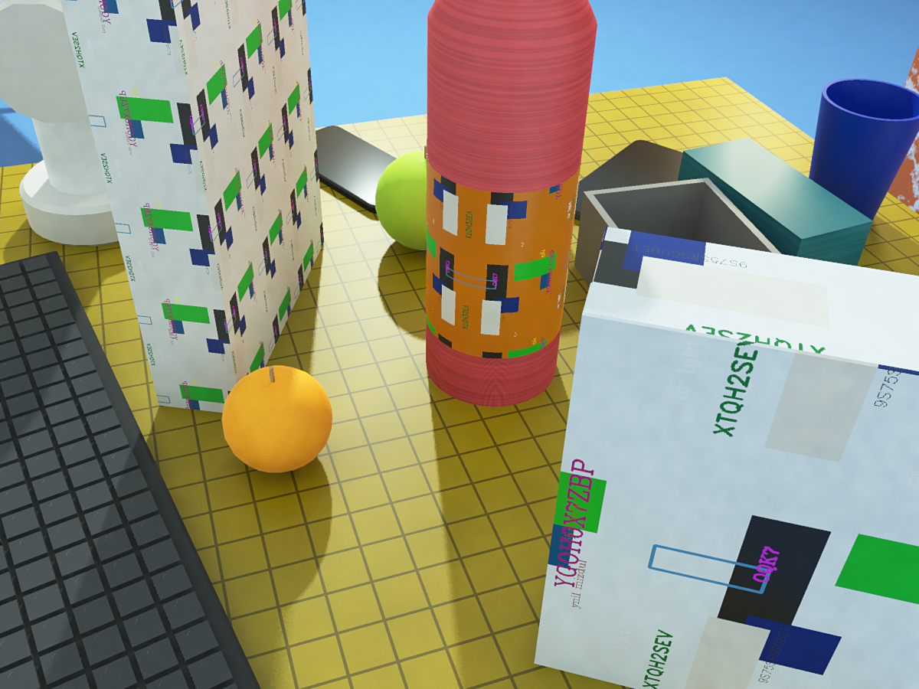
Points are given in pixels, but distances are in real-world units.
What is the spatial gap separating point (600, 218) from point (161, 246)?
30.5cm

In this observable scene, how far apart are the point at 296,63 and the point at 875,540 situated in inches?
17.97

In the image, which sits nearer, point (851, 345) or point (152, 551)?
point (851, 345)

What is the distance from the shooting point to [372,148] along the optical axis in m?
0.844

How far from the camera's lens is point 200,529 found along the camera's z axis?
0.504 m

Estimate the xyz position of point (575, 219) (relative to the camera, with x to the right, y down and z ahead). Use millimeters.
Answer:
(97, -105, 770)

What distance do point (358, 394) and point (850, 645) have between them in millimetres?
325

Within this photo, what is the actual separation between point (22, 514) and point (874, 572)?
1.356ft

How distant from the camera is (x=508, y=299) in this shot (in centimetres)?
53.4

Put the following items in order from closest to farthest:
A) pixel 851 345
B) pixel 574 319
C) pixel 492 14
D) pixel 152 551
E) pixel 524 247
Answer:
1. pixel 851 345
2. pixel 492 14
3. pixel 152 551
4. pixel 524 247
5. pixel 574 319

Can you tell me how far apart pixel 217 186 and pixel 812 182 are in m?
0.440

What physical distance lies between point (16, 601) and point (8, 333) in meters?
0.224

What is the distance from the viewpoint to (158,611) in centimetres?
44.6

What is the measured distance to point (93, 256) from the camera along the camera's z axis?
709 millimetres

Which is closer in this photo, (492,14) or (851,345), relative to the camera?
(851,345)

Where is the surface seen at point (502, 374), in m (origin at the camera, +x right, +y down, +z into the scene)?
(0.027, 0.019, 0.571)

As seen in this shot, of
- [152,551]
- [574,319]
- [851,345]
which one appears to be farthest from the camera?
[574,319]

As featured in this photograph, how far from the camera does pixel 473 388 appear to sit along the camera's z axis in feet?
1.903

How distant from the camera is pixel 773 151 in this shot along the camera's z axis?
2.877ft

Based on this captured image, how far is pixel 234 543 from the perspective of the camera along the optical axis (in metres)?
0.497

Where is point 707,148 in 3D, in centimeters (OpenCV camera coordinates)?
(19.6, -15.5, 72.5)

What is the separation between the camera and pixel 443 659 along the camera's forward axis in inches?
17.54

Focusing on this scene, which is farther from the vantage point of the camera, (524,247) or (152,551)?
(524,247)
